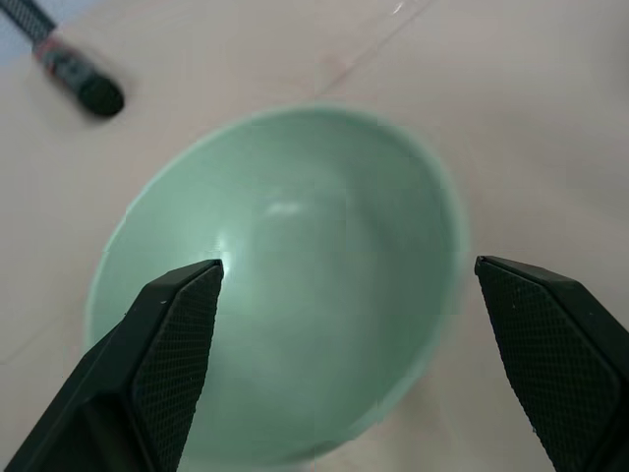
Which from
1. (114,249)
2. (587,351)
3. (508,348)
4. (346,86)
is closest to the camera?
(587,351)

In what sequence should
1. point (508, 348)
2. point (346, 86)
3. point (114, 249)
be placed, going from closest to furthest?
point (508, 348), point (114, 249), point (346, 86)

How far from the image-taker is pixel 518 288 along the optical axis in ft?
0.271

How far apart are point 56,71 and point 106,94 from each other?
89mm

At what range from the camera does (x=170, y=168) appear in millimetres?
175

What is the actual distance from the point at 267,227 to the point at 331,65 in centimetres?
14.9

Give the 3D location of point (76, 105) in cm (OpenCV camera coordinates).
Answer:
(-23.0, -12.7, 37.2)

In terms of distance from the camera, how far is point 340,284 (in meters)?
0.168

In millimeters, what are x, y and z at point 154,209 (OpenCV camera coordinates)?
(-72, -12, 175)

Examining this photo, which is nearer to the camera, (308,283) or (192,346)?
(192,346)

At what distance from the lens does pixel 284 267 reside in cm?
18.2

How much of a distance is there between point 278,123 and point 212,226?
0.059 metres

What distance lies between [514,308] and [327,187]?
0.111 meters

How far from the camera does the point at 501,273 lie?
90mm

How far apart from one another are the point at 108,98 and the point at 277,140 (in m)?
0.232

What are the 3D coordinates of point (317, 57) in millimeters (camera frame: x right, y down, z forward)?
(2, -132, 286)

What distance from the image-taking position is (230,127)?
6.80 inches

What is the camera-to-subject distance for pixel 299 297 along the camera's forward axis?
173mm

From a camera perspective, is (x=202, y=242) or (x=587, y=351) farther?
(x=202, y=242)

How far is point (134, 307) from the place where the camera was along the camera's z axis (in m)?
0.070

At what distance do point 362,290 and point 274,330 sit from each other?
42 mm

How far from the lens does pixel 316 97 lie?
263mm
